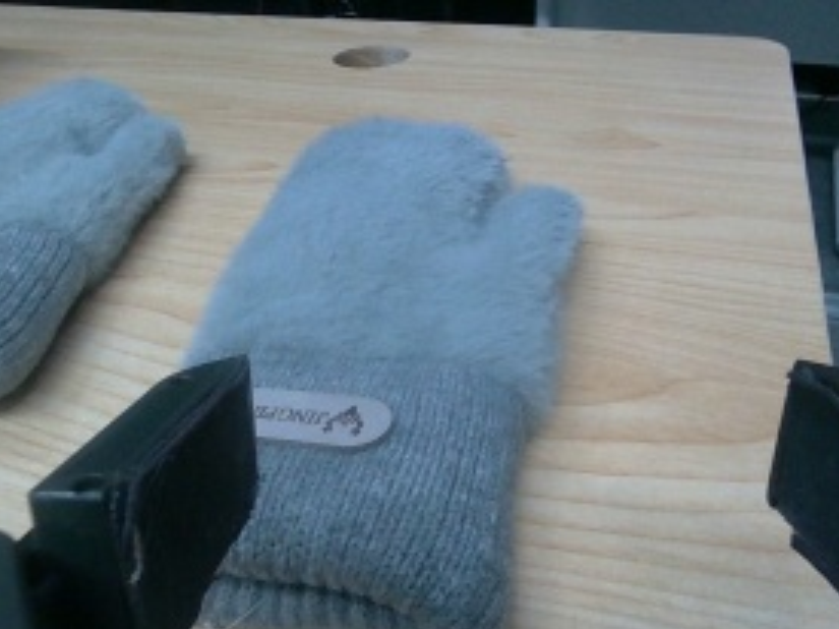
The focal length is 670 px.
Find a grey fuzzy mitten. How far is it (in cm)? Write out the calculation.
Location: (388, 297)
Opposite edges: (191, 352), (543, 410)
Span in the image = sqrt((543 - 191)**2 + (410 - 352)**2) = 357 px
Real span ~ 9.1 cm
Distance = focal length * real span / span in the image = 670 * 9.1 / 357 = 17.1 cm
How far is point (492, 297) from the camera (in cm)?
17.7
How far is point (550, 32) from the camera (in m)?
0.45
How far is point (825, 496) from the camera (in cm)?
8.2
